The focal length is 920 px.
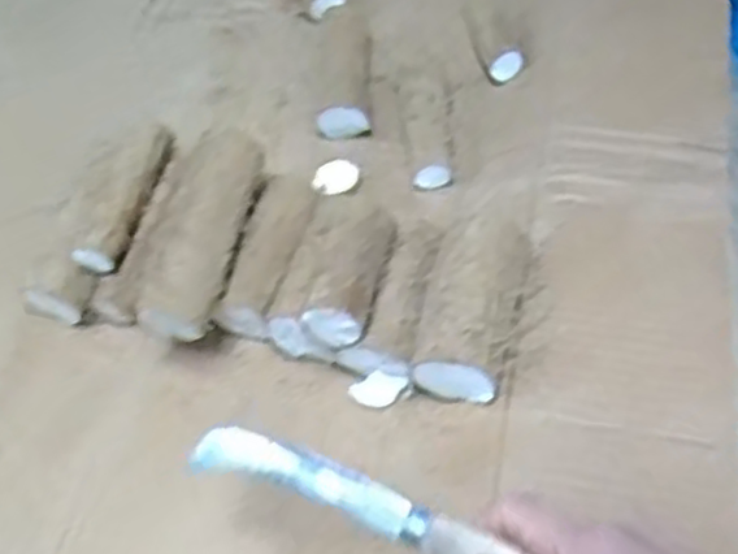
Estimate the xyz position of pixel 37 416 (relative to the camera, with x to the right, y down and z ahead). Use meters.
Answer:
(-0.212, 0.089, 0.580)

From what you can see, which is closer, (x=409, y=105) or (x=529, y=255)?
(x=529, y=255)

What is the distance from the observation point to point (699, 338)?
55.0 centimetres

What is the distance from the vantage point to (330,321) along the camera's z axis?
52.8 centimetres

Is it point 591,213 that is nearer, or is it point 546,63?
point 591,213

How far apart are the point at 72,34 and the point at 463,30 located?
331 mm

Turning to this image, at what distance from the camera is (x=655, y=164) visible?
62.2cm

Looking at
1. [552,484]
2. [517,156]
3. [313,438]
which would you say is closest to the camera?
[552,484]

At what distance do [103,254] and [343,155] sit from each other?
0.682 feet

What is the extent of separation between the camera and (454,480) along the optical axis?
0.516 meters

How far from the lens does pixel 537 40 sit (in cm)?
72.2

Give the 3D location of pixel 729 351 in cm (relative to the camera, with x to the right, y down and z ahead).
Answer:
(21.1, 4.4, 54.2)

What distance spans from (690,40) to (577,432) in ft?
1.092

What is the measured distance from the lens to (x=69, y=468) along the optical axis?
555 mm

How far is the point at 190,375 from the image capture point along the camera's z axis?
0.584 meters

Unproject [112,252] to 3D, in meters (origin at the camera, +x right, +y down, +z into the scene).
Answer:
(-0.164, -0.015, 0.582)

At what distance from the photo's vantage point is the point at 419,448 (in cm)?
54.0

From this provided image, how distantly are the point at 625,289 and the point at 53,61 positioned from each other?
19.68 inches

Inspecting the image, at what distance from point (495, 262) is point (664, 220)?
0.121m

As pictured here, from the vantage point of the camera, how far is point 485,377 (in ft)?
1.713

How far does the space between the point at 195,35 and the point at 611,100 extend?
0.349m

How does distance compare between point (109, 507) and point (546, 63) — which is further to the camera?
point (546, 63)

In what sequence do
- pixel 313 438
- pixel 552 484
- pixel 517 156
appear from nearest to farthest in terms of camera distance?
pixel 552 484, pixel 313 438, pixel 517 156
